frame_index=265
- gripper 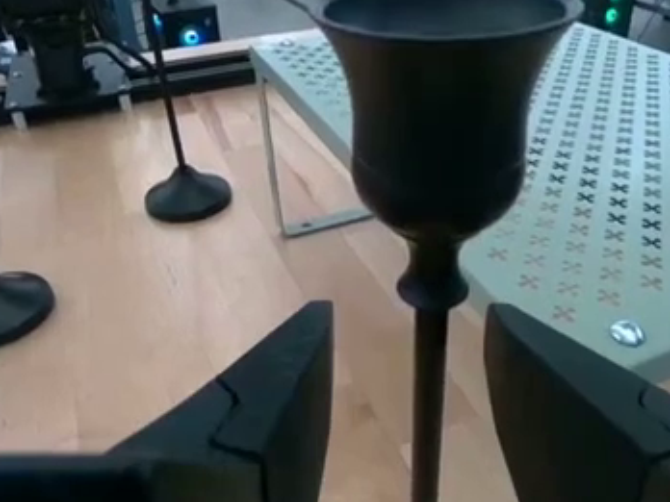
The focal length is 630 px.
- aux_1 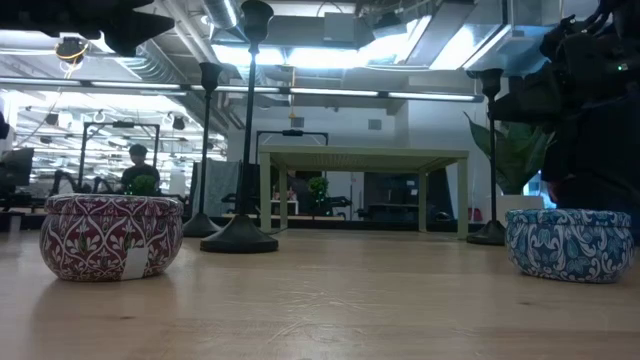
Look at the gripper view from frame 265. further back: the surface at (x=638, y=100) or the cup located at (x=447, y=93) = the surface at (x=638, y=100)
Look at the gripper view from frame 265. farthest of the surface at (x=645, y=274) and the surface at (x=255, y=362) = the surface at (x=645, y=274)
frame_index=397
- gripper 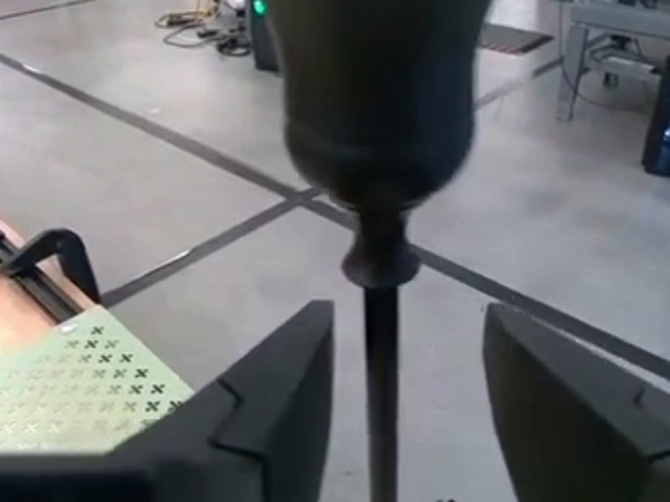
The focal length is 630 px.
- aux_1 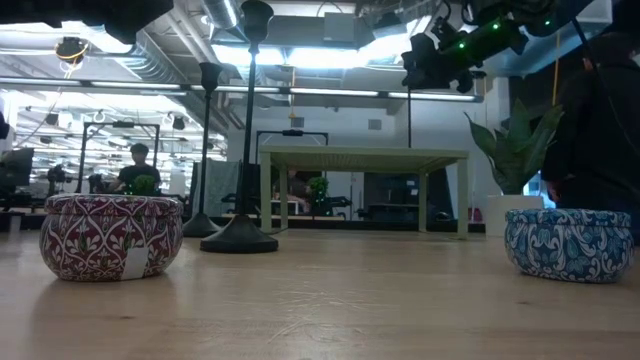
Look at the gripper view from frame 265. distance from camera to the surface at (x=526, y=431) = 86 mm
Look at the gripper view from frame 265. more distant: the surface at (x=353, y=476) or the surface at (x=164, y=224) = the surface at (x=164, y=224)
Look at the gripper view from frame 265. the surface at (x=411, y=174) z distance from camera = 86 mm
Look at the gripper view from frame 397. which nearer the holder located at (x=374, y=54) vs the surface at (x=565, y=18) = the holder located at (x=374, y=54)
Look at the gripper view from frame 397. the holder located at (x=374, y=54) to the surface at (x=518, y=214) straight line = 2251 mm
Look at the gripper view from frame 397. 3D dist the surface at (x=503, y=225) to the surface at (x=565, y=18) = 2764 mm
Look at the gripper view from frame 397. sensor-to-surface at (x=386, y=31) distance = 71 mm
